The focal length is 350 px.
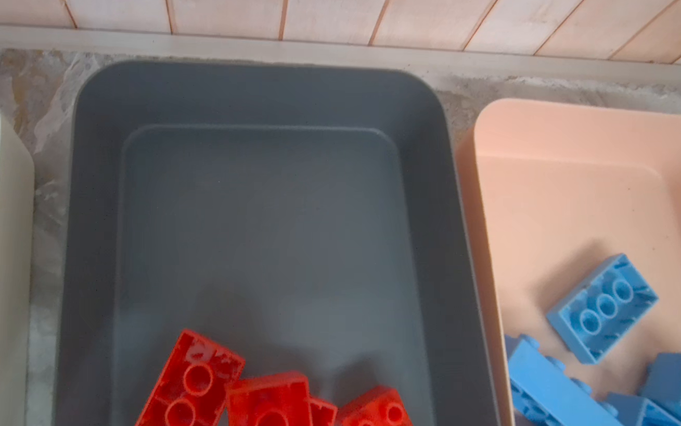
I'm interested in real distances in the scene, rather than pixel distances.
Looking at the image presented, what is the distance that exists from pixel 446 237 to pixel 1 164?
21.3 cm

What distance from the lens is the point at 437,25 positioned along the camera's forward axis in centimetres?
29.0

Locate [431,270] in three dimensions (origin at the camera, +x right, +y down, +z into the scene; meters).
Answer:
(0.049, 0.031, 0.204)

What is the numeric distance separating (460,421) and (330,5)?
252mm

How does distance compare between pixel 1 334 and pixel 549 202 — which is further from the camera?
pixel 549 202

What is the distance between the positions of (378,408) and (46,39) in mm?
293

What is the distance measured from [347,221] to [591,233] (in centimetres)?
16.6

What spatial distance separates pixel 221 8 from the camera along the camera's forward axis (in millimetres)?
242

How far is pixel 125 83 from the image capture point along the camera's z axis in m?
0.168

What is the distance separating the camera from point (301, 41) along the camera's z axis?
277mm

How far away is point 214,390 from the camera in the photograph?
5.64 inches

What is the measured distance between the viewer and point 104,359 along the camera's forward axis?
14.7 centimetres

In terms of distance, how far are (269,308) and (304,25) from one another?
0.193m

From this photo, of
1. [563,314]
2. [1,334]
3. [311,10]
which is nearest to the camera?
[1,334]

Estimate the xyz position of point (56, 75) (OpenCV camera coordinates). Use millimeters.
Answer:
(-168, -76, 192)

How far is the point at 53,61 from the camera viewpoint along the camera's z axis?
195 millimetres

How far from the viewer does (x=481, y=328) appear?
0.562 feet

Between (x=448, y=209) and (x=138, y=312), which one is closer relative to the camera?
(x=138, y=312)

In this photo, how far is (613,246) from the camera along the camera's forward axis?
0.855 feet

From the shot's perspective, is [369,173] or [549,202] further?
[549,202]

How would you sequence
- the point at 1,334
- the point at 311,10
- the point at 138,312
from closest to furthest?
the point at 1,334
the point at 138,312
the point at 311,10

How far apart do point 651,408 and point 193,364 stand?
23.5cm

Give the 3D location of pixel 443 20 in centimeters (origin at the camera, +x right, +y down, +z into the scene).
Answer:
(7.1, -12.9, 28.8)
